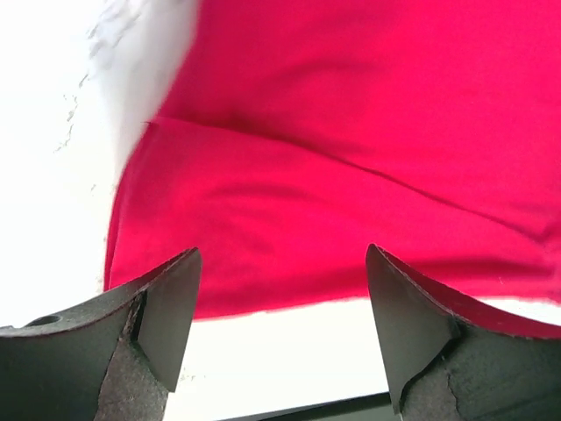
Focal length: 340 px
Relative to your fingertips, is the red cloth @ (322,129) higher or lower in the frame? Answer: higher
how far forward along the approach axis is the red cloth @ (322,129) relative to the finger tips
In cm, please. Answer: 7.7 cm
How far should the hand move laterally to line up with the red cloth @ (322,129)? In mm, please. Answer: right 22 mm
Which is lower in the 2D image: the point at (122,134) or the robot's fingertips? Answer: the robot's fingertips
